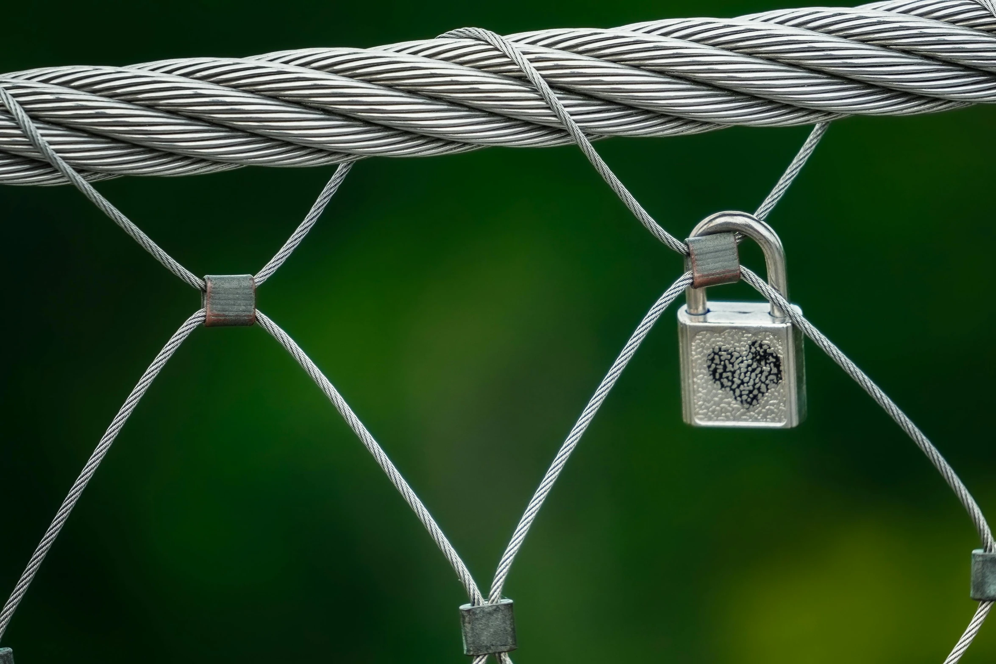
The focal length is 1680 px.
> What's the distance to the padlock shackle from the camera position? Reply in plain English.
Somewhere near 376 millimetres.
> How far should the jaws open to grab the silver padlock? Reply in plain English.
Somewhere near 27 millimetres.
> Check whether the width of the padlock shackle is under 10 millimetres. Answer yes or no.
no
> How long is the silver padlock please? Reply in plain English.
I'd put the silver padlock at 49 millimetres.
